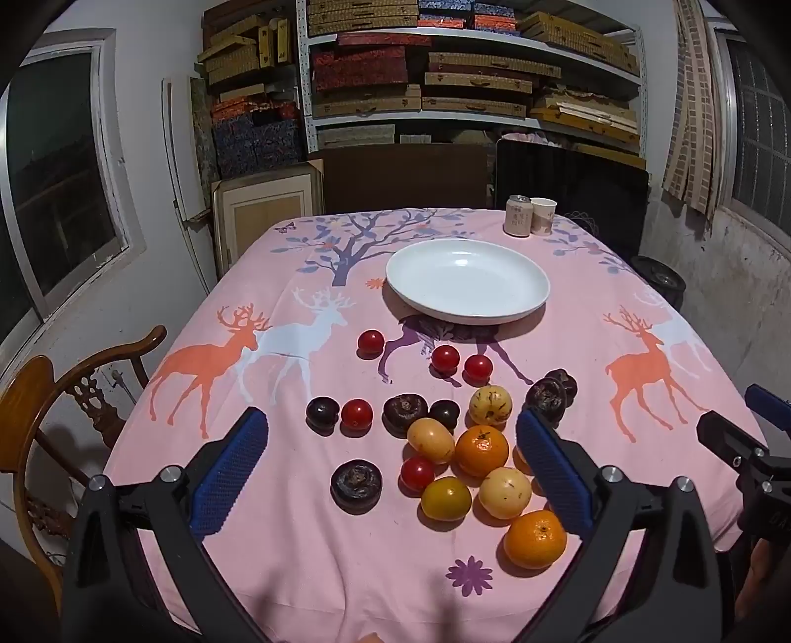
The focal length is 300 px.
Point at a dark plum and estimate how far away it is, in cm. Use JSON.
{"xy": [322, 412], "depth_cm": 27.3}
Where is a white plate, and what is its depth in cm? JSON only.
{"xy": [467, 282], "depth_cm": 48.1}
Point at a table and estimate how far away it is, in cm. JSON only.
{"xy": [618, 306], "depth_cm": 41.2}
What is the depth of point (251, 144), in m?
1.35
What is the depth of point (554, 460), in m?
0.07
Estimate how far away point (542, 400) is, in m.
0.27
